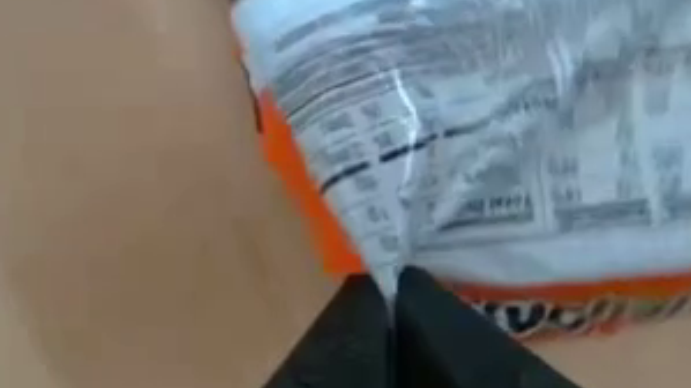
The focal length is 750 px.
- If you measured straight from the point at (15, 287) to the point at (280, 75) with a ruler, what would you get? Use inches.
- approximately 3.0 in
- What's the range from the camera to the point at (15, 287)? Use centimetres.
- approximately 15.2 cm
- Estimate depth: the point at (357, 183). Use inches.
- approximately 4.7 in
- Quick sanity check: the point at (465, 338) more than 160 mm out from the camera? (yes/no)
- no
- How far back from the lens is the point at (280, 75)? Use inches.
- approximately 4.8 in
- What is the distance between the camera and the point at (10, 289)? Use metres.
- approximately 0.152 m
